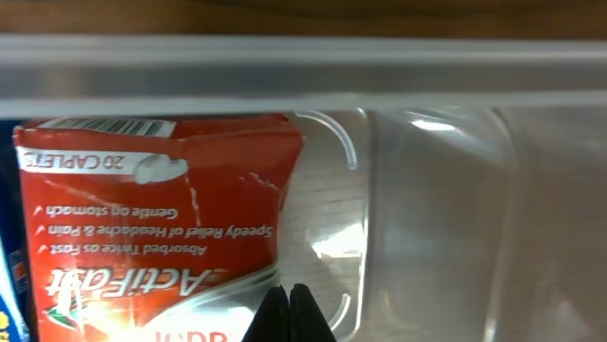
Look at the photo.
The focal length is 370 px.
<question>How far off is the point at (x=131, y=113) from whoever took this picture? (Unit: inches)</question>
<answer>4.7 in</answer>
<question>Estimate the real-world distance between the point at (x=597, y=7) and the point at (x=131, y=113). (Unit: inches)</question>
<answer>7.0 in</answer>
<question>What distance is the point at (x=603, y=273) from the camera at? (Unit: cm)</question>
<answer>18.5 cm</answer>
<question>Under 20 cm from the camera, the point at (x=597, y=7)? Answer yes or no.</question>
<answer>yes</answer>
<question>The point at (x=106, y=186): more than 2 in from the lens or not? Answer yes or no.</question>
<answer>yes</answer>
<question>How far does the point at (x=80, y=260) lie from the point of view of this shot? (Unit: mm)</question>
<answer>85 mm</answer>
